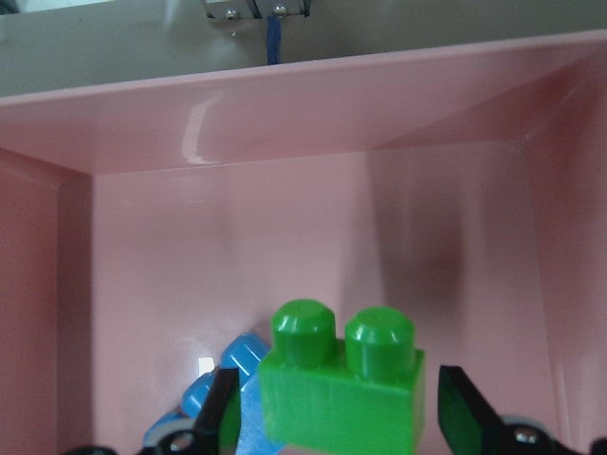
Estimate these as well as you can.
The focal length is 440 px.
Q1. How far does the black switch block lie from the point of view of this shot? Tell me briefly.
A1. I can't tell, because I don't see any black switch block.

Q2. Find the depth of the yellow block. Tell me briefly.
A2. I don't see any yellow block in this image.

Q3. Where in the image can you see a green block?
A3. (346,384)

